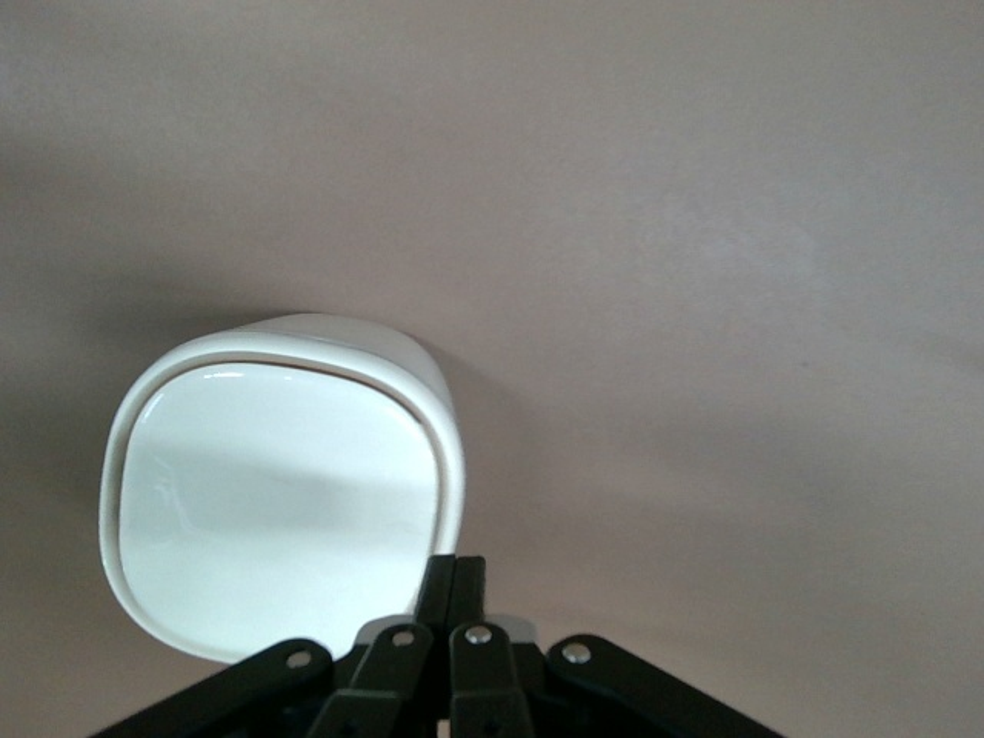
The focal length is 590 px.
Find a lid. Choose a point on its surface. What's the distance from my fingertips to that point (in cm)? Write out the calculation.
Where the fingertips would meet: at (461, 573), depth ~ 15.5 cm
Lid: at (285, 469), depth ~ 20.6 cm
Forward = object depth - fingertip depth = 20.6 - 15.5 = 5.1 cm
Right of the fingertips ~ -6.5 cm
Down from the fingertips ~ -1.9 cm
Total distance = sqrt(forward**2 + right**2 + down**2) = sqrt(5.1**2 + (-6.5)**2 + (-1.9)**2) = 8.5 cm
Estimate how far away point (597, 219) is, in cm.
32.6
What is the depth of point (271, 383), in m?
0.20
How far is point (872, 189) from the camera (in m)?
0.34
